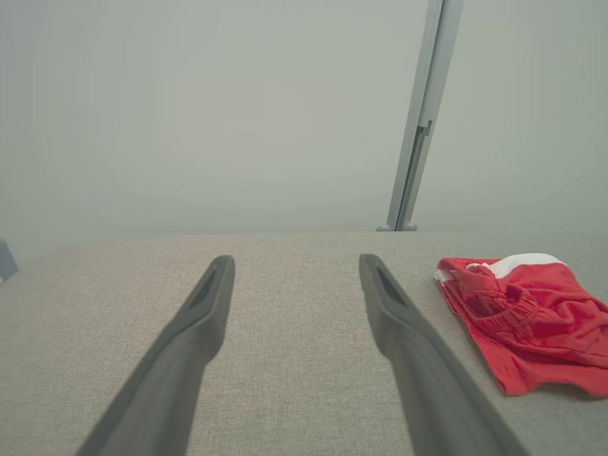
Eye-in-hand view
<question>How far is the spot at (360,226) from where the picture was taken? In meters, please.</question>
<answer>0.828 metres</answer>
<question>Estimate the camera's range to the spot at (327,105). In meters, please.</question>
<answer>0.688 metres</answer>
<question>Let me know the depth of the spot at (73,373). In meters, please.</question>
<answer>0.255 metres</answer>
<question>Give me the depth of the spot at (477,300). In meters, please.</question>
<answer>0.307 metres</answer>
<question>Given the spot at (462,121) and the spot at (118,73), return the one closer to the camera.</question>
<answer>The spot at (118,73)</answer>
